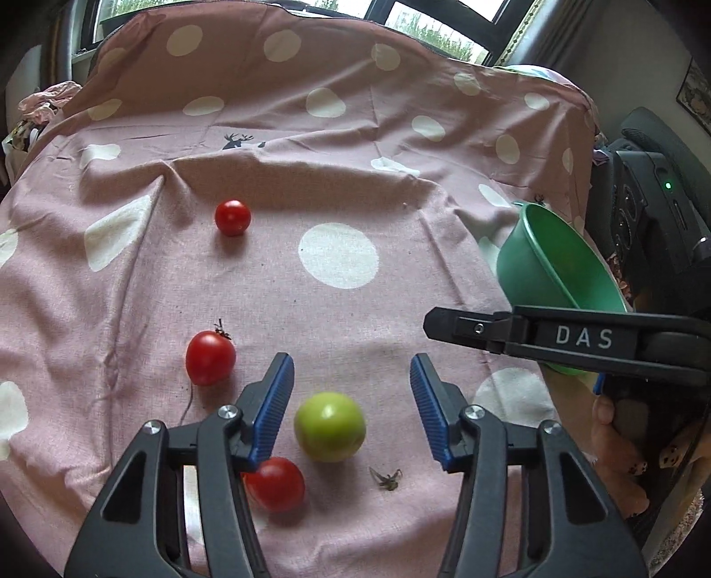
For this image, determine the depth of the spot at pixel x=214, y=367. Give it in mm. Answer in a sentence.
The spot at pixel x=214, y=367 sits about 122 mm away.

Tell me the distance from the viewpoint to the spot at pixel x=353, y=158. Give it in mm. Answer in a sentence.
It's about 314 mm away.

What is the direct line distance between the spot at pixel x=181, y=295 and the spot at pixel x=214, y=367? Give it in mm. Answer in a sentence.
It's about 66 mm.

